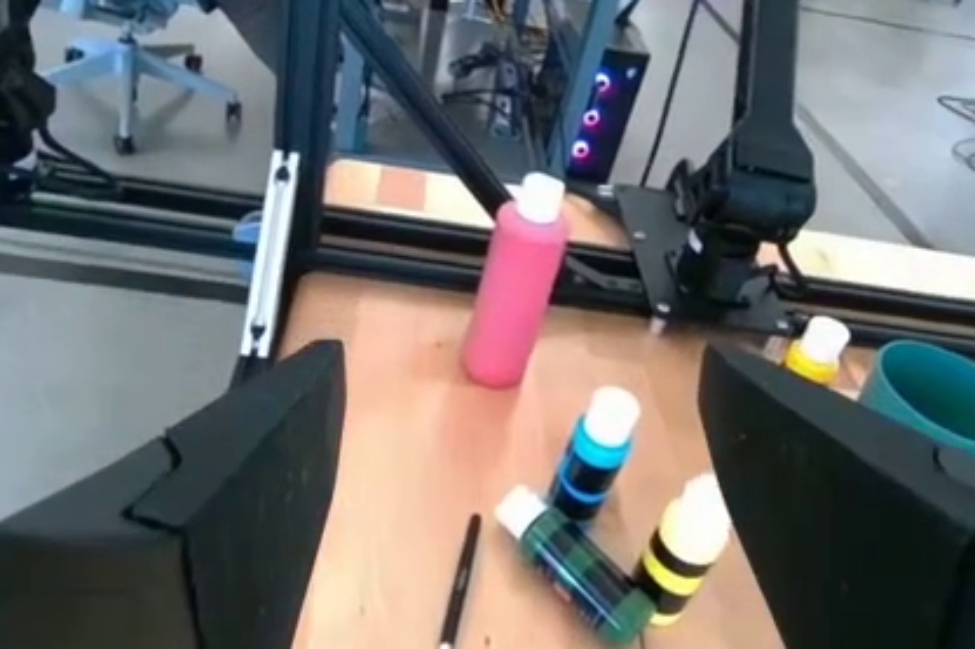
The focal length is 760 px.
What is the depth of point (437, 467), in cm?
49.2
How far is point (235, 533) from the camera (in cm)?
6.8
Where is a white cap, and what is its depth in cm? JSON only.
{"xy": [612, 415], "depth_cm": 42.3}
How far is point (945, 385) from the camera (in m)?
0.481
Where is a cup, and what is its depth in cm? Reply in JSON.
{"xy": [929, 390], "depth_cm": 48.6}
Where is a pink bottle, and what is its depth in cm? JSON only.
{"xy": [528, 240], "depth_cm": 48.8}
